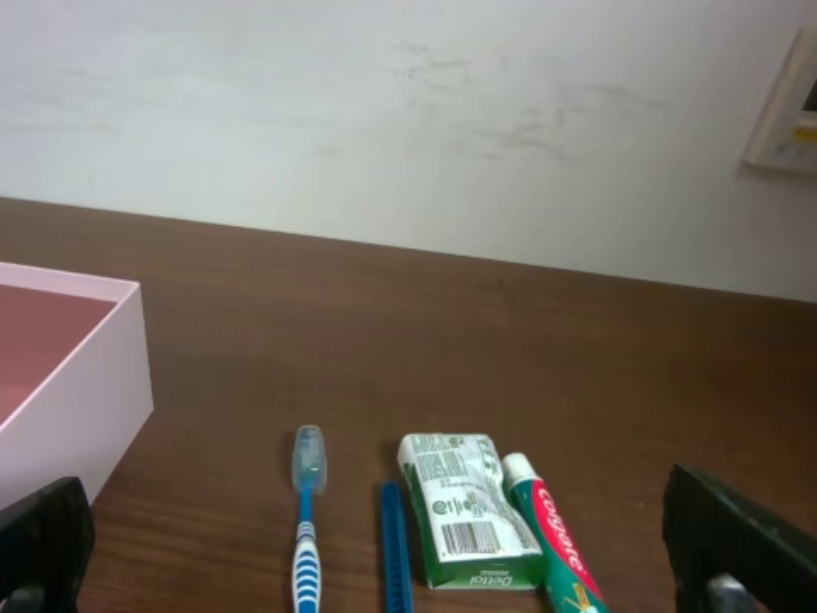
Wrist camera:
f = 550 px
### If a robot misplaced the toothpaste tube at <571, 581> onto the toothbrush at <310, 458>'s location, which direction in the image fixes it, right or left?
right

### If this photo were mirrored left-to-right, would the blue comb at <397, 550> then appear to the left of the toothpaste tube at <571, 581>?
no

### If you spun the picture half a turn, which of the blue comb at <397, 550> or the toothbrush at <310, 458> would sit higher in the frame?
the blue comb

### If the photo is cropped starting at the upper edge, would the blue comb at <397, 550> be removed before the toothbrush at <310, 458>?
no

